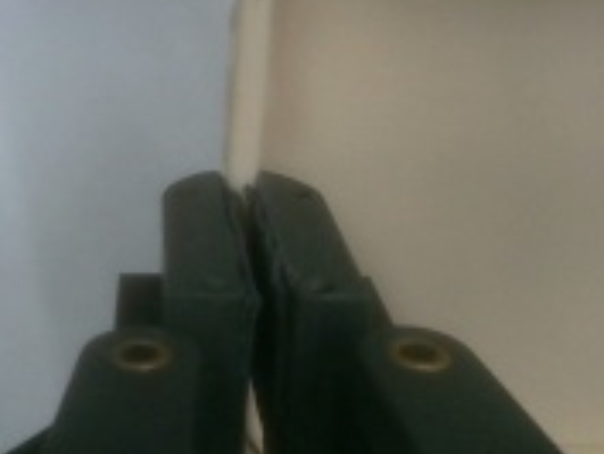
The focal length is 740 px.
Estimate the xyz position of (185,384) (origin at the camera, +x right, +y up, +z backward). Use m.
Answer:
(-0.011, -0.014, -0.068)

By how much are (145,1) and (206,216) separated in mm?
141

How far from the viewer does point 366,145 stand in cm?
13.4

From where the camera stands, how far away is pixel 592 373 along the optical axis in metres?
0.151

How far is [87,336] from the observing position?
17.9 centimetres

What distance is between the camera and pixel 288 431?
81 mm

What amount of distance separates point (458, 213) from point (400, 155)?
1.5 centimetres

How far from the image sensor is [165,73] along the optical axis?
0.208 meters

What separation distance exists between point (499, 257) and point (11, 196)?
12.0cm

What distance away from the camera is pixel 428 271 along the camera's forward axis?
141mm

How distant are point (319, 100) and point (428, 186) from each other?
0.025m

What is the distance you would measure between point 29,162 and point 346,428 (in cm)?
14.2

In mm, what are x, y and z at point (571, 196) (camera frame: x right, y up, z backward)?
(48, 6, -145)

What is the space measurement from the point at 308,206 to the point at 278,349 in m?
0.025

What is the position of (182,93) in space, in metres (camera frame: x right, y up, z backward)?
(-0.034, 0.038, -0.207)

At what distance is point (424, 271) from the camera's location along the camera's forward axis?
141 mm

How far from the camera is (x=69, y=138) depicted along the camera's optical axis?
0.641 feet

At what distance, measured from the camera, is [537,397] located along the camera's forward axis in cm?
14.9
